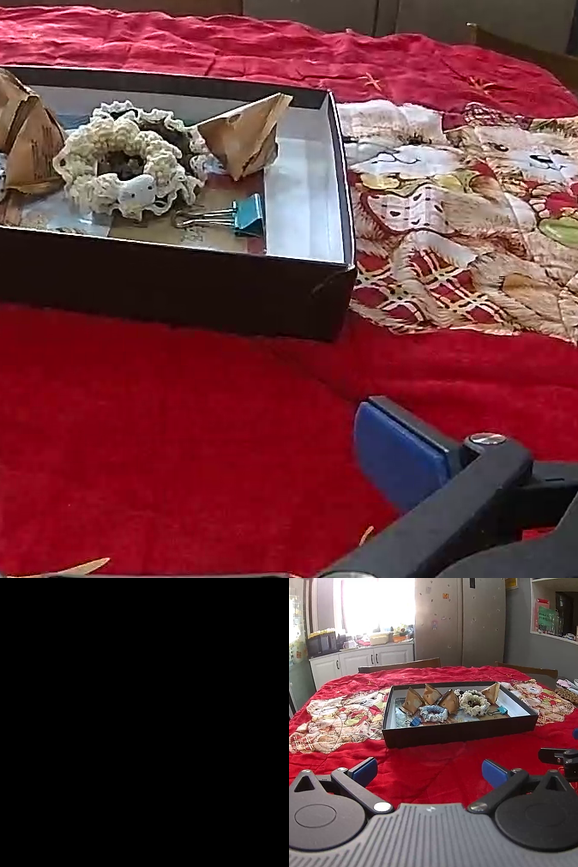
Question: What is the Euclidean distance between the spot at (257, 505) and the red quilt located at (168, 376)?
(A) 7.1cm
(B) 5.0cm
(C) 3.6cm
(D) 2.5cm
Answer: A

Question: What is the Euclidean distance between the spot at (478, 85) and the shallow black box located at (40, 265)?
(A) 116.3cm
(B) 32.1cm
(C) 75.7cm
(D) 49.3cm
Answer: D

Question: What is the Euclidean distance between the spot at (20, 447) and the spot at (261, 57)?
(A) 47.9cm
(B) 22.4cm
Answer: A

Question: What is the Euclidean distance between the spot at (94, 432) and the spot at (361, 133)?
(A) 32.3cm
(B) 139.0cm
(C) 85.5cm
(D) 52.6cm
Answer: A

